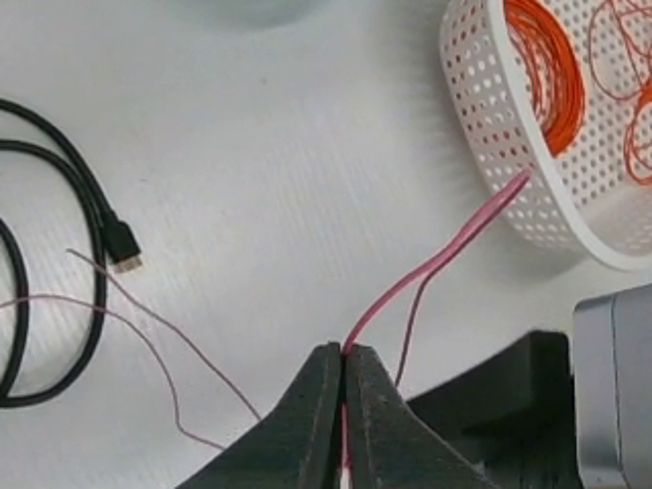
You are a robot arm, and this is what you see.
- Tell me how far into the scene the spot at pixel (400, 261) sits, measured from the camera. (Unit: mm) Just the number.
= 521
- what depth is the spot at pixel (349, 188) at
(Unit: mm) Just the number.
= 508
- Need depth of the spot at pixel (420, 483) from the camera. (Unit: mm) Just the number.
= 82
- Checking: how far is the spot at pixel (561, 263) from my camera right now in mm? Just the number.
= 594
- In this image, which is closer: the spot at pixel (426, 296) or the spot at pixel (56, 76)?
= spot at pixel (56, 76)
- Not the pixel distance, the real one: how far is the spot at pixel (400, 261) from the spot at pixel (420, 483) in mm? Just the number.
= 442
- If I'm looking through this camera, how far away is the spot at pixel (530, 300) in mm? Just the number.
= 575
